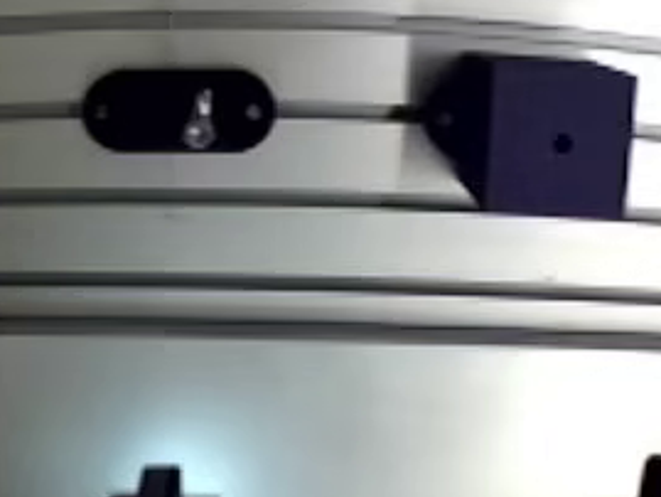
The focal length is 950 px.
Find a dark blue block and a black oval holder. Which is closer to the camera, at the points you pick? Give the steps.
Dark blue block: at (541, 134), depth ≈ 43.1 cm
Black oval holder: at (131, 111), depth ≈ 48.9 cm
Comparison: 43.1 < 48.9
Closer: dark blue block
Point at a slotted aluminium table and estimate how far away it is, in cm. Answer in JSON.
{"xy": [441, 421], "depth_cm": 56.1}
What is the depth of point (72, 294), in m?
0.55
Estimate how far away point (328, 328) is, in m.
0.55
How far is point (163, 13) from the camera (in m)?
0.49
